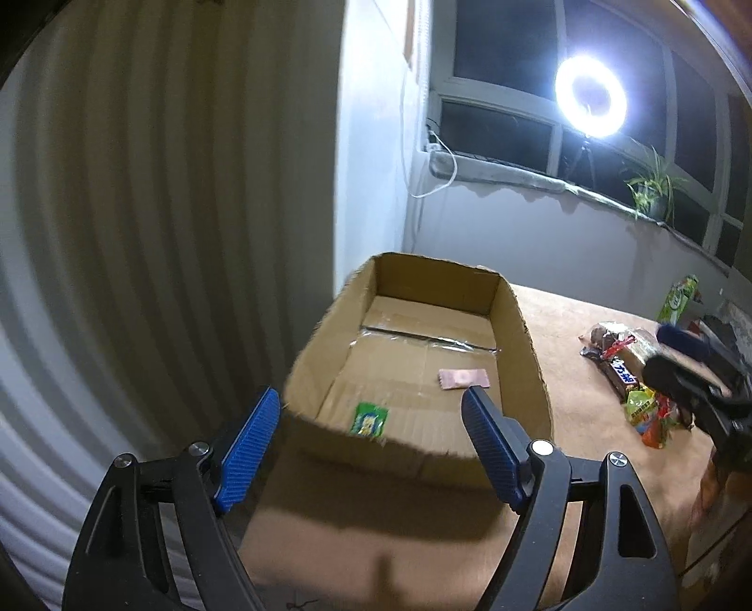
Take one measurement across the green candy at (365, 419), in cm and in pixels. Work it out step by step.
Physical size ≈ 2.4 cm
Edges: (355, 416), (384, 425)
Apparent size = √((384 - 355)² + (425 - 416)²) = 30 px
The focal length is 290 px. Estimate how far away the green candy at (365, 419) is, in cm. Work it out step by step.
Distance from the camera = focal length · physical size / apparent size = 290 · 2.4 / 30 = 23.2 cm
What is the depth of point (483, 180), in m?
0.73
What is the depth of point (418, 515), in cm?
15.6
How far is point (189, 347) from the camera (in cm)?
25.2
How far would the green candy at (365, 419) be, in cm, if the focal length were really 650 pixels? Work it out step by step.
Distance from the camera = focal length · physical size / apparent size = 650 · 2.4 / 30 = 52.0 cm
